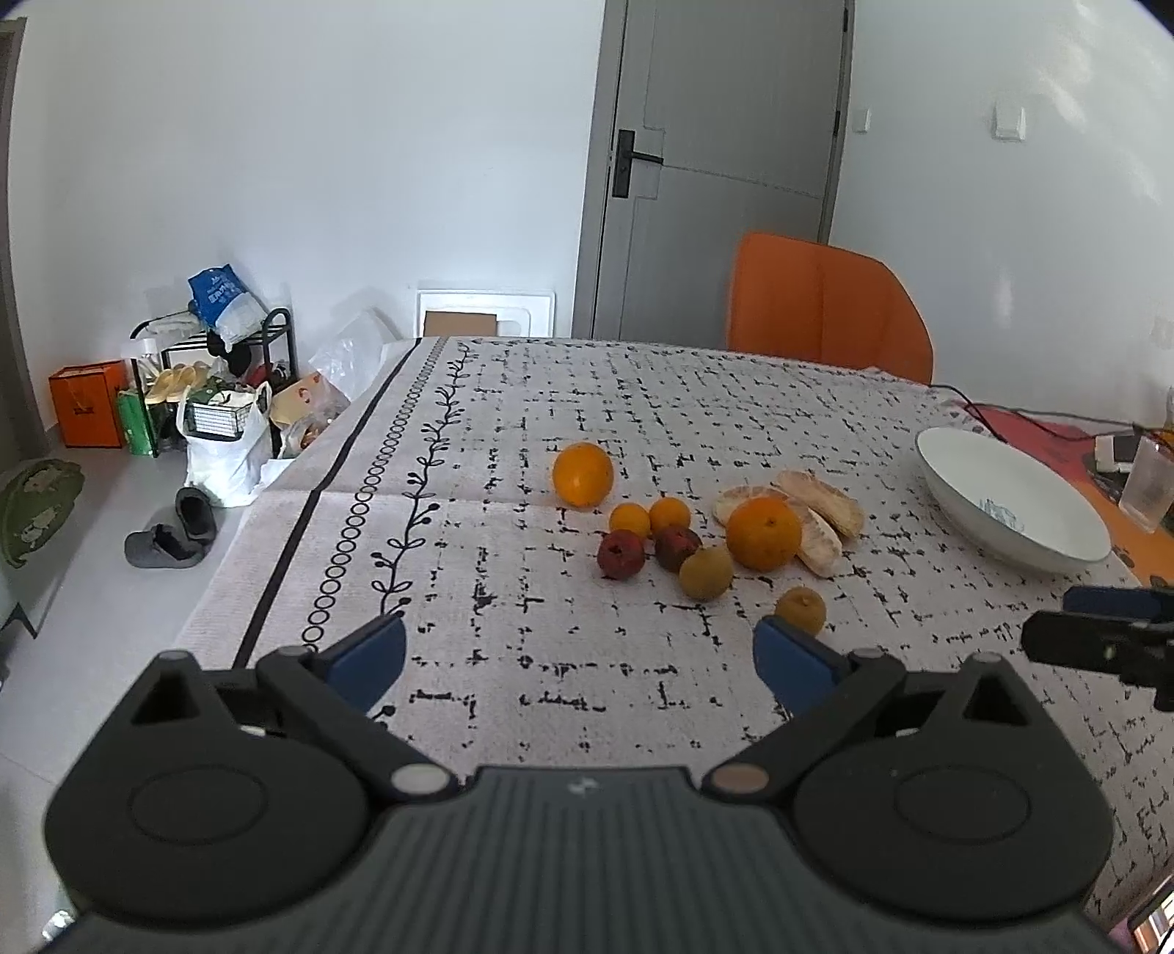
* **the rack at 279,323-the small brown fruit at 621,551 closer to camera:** The small brown fruit
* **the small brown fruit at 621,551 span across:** 2.4 centimeters
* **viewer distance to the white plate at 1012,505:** 38.6 centimeters
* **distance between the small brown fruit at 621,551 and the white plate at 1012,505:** 39.0 centimeters
